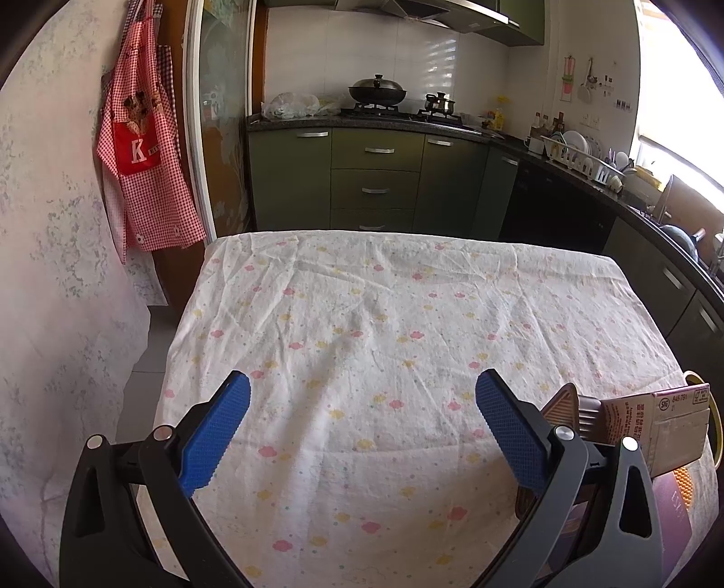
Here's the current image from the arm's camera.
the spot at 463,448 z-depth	15.3 cm
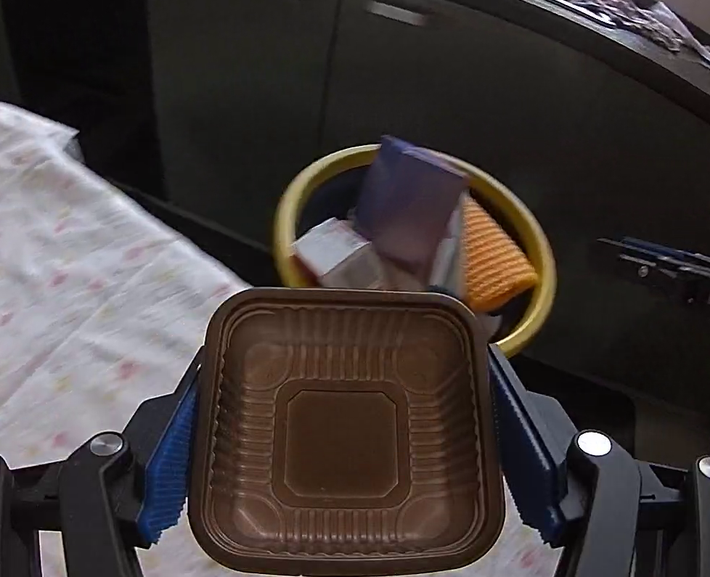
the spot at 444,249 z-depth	34.2 cm
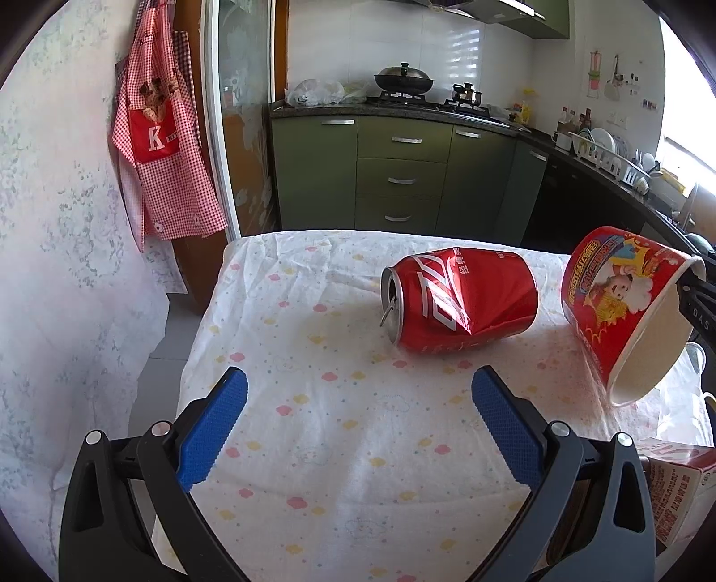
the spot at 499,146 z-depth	116.8 cm
